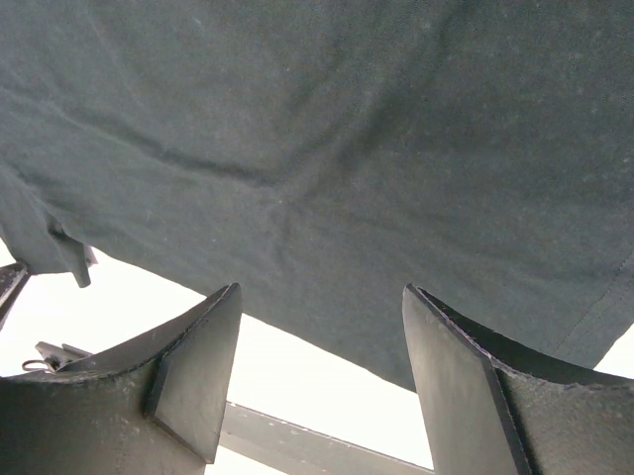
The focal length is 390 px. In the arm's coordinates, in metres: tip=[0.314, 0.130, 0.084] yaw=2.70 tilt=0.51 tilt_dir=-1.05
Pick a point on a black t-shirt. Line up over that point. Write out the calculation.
Black t-shirt: at (320, 153)
Going straight down, the gripper lands at: (382, 204)
Gap right in the picture: about -0.036 m
Gap up in the picture: about 0.022 m
Picture right, in the arm's axes = (cos(yaw), sin(yaw)) = (cos(2.70), sin(2.70)) = (-0.904, 0.427)
Picture up, in the arm's axes = (-sin(yaw), cos(yaw)) = (-0.427, -0.904)
Move = gap right * picture right + gap up * picture up = -0.036 * (-0.904, 0.427) + 0.022 * (-0.427, -0.904) = (0.023, -0.035) m
Target = tip + move = (0.314, 0.130) + (0.023, -0.035) = (0.337, 0.095) m
Length of the move = sqrt(0.023^2 + (-0.035)^2) = 0.042 m
Lined up to begin with (within 0.02 m)? 0.042 >= 0.02, so no
